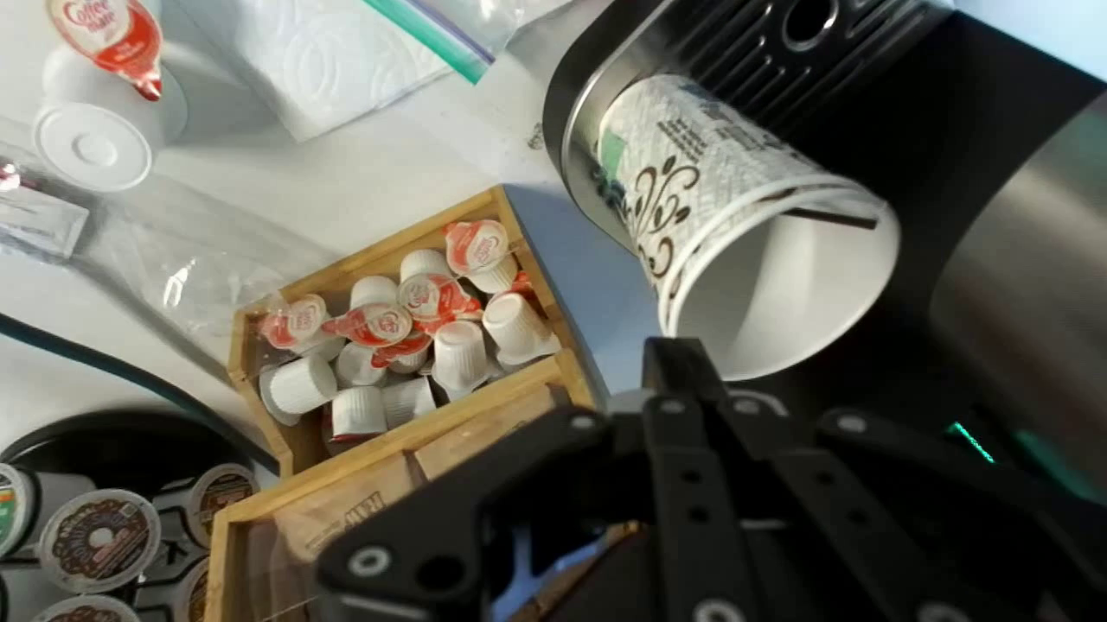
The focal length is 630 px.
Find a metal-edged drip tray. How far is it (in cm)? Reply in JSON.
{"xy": [778, 54], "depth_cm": 30.0}
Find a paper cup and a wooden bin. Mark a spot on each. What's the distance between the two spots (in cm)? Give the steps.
Paper cup: pixel (720, 212), depth ~ 20.6 cm
Wooden bin: pixel (297, 447), depth ~ 34.3 cm
Offset across the image ~ 22.0 cm
Depth offset = 34.3 - 20.6 = 13.7 cm
Straight-line distance = sqrt(offset across the image**2 + depth offset**2) = sqrt(22.0**2 + 13.7**2) = 25.9 cm
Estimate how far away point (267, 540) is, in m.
0.263
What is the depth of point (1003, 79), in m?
0.279
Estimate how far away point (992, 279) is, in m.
0.160
